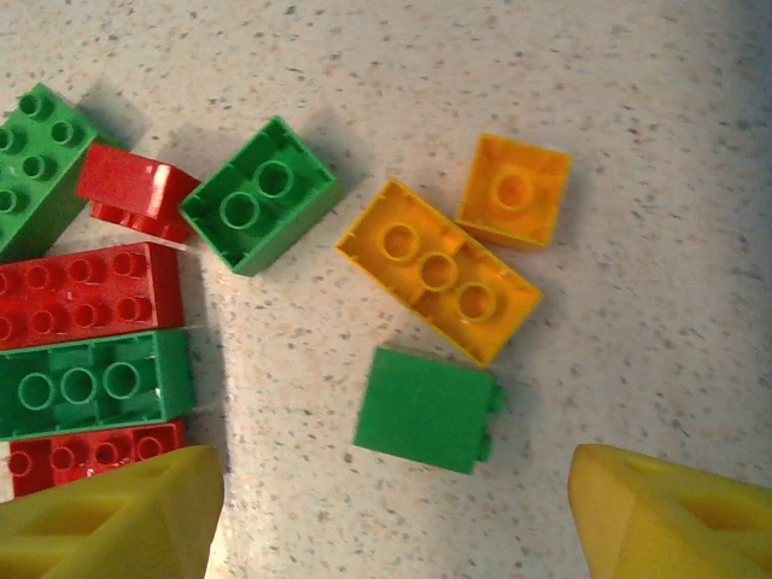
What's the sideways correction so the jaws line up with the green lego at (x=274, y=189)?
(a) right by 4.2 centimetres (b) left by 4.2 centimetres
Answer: b
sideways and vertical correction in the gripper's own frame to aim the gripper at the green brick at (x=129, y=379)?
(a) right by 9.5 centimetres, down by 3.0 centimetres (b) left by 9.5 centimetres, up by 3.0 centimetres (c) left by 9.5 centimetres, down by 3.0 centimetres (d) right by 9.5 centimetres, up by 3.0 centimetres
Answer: c
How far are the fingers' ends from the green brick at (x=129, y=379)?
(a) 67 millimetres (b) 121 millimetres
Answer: b
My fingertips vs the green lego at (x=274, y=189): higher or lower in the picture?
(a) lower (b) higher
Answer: a
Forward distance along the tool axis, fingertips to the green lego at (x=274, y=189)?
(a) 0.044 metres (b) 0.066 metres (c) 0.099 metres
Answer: c
